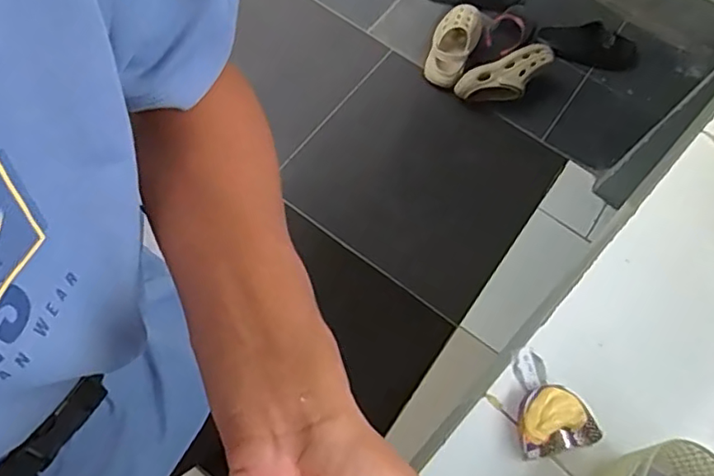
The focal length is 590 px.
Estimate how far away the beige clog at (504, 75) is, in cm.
165.6
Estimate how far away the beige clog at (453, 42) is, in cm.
172.4
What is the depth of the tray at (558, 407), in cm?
51.5
